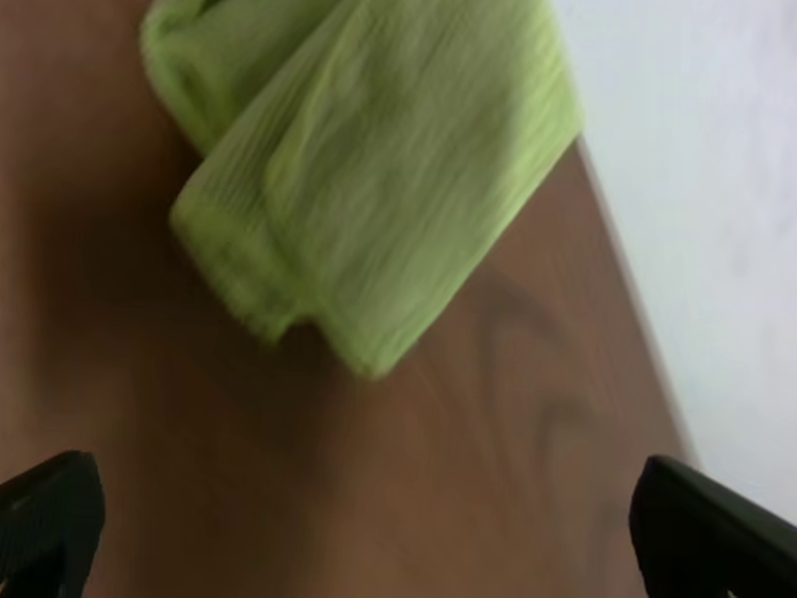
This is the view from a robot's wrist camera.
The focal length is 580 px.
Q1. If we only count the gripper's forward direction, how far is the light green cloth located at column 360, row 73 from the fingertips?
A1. 9.2 centimeters

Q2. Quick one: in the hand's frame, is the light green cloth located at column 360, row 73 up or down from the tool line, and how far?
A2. 5.3 centimeters up

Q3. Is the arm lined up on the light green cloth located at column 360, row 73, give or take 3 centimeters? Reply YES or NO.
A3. NO

